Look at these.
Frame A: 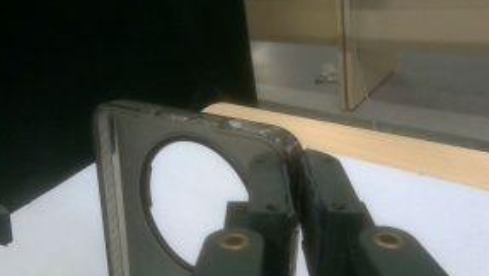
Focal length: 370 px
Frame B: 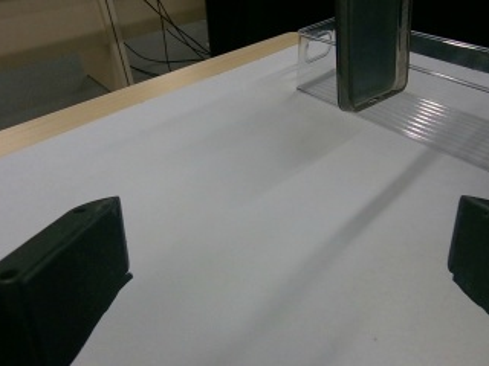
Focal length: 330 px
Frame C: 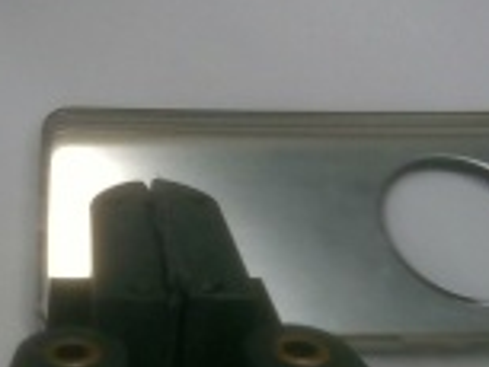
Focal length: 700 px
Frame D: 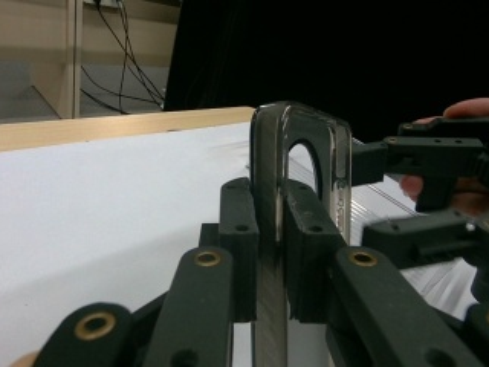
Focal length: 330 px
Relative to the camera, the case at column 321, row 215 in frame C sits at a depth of 0.219 m.
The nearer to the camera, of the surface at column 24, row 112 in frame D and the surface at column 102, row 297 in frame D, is the surface at column 102, row 297 in frame D.
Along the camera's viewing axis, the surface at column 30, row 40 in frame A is 1.100 m out.
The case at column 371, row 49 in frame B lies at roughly 0.210 m from the camera.
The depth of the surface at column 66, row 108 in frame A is 1.217 m.
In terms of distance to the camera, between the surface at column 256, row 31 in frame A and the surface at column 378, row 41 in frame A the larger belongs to the surface at column 256, row 31 in frame A.
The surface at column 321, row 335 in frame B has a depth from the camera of 0.198 m.
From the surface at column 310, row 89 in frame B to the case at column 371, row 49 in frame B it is 0.216 m.
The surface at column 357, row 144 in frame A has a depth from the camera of 0.480 m.
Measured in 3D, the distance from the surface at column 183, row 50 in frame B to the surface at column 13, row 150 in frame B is 1.709 m.
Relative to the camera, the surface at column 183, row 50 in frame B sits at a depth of 1.918 m.
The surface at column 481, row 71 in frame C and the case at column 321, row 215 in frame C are 0.100 m apart.
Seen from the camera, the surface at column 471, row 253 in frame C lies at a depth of 0.224 m.
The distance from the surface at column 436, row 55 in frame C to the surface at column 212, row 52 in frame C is 0.084 m.
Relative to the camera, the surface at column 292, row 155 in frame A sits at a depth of 0.114 m.
